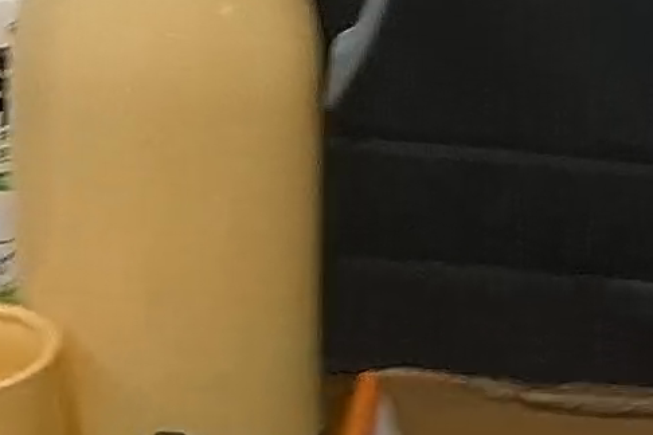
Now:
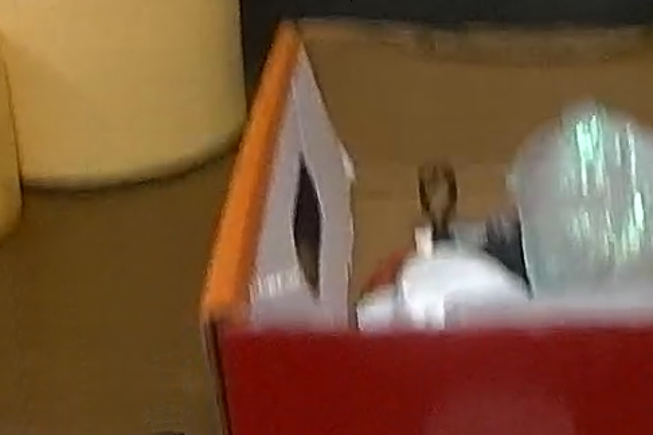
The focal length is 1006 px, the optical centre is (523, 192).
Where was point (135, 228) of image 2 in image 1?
out of view
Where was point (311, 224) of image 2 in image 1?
out of view
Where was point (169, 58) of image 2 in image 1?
[241, 370]
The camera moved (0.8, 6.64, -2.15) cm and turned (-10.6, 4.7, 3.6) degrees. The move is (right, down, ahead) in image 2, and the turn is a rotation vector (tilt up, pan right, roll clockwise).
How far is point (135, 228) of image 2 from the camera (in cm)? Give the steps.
In image 1: out of view, so can't triangulate
Depth ≈ 37.9 cm
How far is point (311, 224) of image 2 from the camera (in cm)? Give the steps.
In image 1: out of view, so can't triangulate
Depth ≈ 30.3 cm
